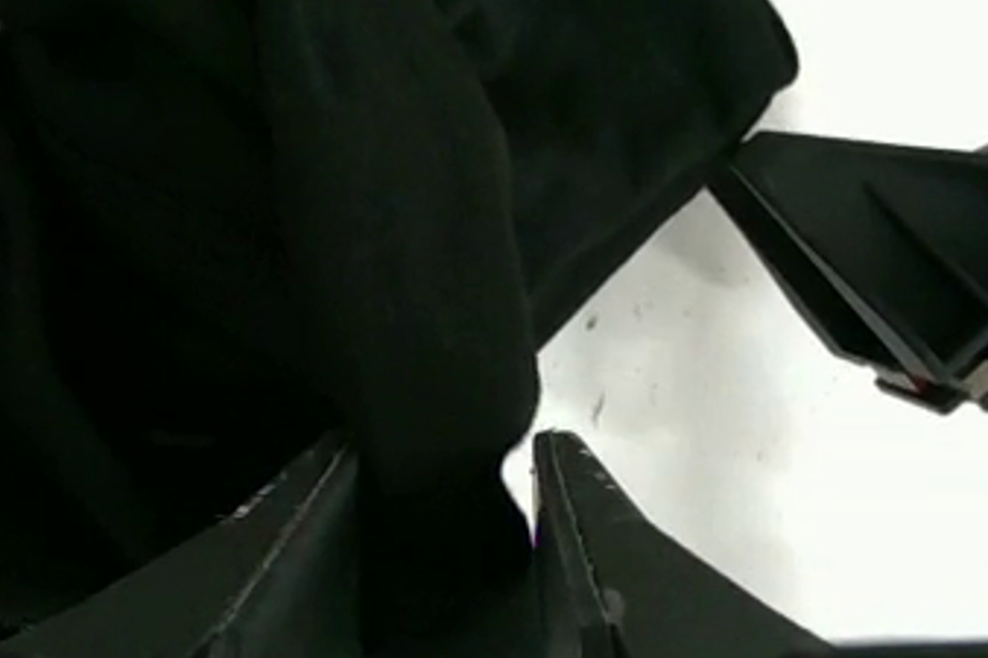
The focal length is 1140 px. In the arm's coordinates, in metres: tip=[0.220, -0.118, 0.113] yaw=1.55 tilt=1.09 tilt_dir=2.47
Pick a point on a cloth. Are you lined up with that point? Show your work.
Cloth: at (320, 62)
Where the gripper would land if lowered vertically: (400, 448)
Error right in the picture ≈ 0.008 m (as if seen from straight overhead; perspective puts the point's pixel left of the landing spot)
Error up in the picture ≈ 0.055 m
Picture right, in the arm's axes = (cos(yaw), sin(yaw)) = (cos(1.55), sin(1.55)) = (0.021, 1.000)
Picture up, in the arm's axes = (-sin(yaw), cos(yaw)) = (-1.000, 0.021)
Move = error right × picture right + error up × picture up = 0.008 × (0.021, 1.000) + 0.055 × (-1.000, 0.021) = (-0.055, 0.009) m
Target = tip + move = (0.220, -0.118) + (-0.055, 0.009) = (0.165, -0.109) m
Distance to move = √((-0.055)² + 0.009²) = 0.056 m
Lined up (within 0.02 m)? 0.056 ≥ 0.02, so no
